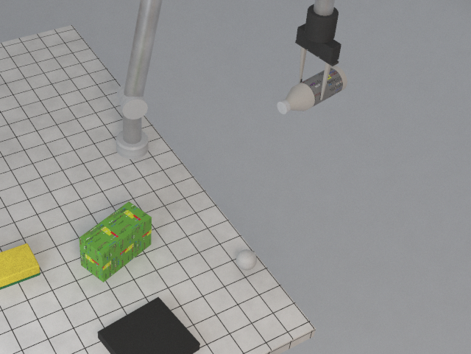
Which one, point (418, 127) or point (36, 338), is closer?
point (36, 338)

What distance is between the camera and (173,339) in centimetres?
138.0

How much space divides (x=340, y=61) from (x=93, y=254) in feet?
7.751

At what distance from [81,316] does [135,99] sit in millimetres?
458

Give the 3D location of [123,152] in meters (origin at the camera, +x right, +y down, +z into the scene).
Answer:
(-0.243, -0.053, 1.715)

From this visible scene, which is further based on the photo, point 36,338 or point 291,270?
point 291,270

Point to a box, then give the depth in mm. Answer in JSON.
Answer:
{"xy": [115, 241], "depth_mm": 1451}

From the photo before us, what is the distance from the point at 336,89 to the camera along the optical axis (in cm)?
180.6

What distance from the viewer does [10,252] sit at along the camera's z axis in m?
1.477

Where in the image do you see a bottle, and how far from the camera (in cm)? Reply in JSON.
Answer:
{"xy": [313, 91], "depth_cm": 176.0}

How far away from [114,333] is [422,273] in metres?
1.595

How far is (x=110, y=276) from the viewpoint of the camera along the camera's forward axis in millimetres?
1490

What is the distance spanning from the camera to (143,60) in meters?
1.568

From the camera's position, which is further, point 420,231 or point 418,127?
point 418,127

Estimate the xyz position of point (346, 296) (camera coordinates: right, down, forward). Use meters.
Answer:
(0.369, 0.396, 2.625)

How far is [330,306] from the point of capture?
2591 mm

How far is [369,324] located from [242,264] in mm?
1165

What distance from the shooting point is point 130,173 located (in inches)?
66.78

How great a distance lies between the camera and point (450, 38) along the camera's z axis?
12.502ft
